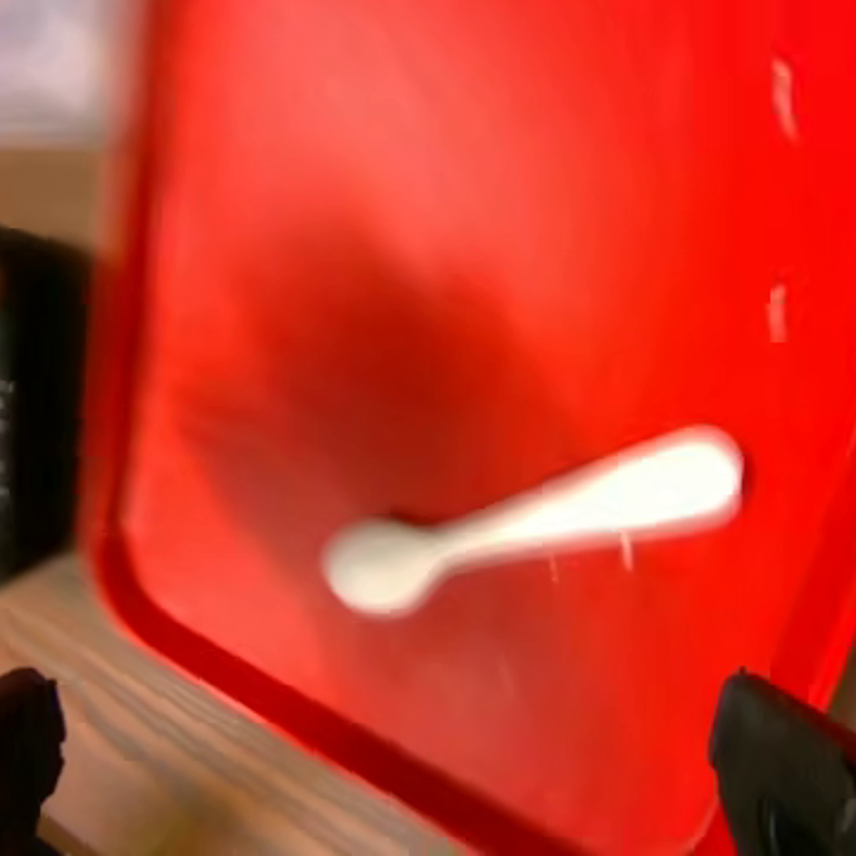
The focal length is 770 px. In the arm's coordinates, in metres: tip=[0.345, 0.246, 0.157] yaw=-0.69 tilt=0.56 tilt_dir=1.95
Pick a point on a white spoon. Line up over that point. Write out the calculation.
White spoon: at (657, 491)
Going straight down, the gripper lands at: (643, 464)
Error right in the image: about 0.004 m
Error up in the image: about -0.008 m
Image right, in the arm's axes = (cos(yaw), sin(yaw)) = (cos(-0.69), sin(-0.69)) = (0.771, -0.637)
Image up, in the arm's axes = (-sin(yaw), cos(yaw)) = (0.637, 0.771)
Move = error right * image right + error up * image up = 0.004 * (0.771, -0.637) + (-0.008) * (0.637, 0.771) = (-0.002, -0.009) m
Target = tip + move = (0.345, 0.246) + (-0.002, -0.009) = (0.343, 0.237) m
Distance to move = sqrt((-0.002)^2 + (-0.009)^2) = 0.009 m
Lined up before moving (within 0.02 m)? 0.009 < 0.02, so yes
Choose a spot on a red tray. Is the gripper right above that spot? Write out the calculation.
Red tray: at (536, 234)
Going straight down, the gripper lands at: (643, 464)
Error right in the image: about -0.037 m
Error up in the image: about 0.068 m
Image right, in the arm's axes = (cos(yaw), sin(yaw)) = (cos(-0.69), sin(-0.69)) = (0.771, -0.637)
Image up, in the arm's axes = (-sin(yaw), cos(yaw)) = (0.637, 0.771)
Move = error right * image right + error up * image up = -0.037 * (0.771, -0.637) + 0.068 * (0.637, 0.771) = (0.015, 0.076) m
Target = tip + move = (0.345, 0.246) + (0.015, 0.076) = (0.360, 0.322) m
Distance to move = sqrt(0.015^2 + 0.076^2) = 0.077 m
Lined up (within 0.02 m)? 0.077 >= 0.02, so no
